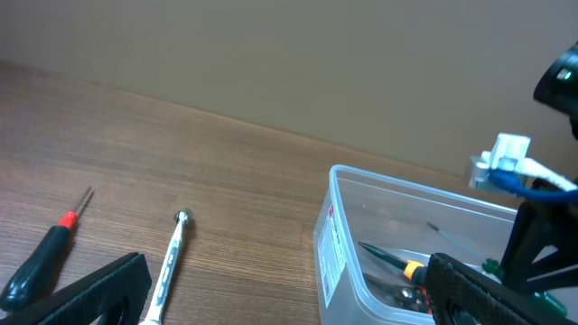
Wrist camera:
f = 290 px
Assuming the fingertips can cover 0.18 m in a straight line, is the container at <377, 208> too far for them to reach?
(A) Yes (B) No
A

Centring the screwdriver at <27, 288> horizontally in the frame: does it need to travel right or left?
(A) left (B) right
B

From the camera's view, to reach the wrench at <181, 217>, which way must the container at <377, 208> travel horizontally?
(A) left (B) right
A

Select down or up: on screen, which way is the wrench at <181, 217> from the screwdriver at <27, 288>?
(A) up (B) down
A

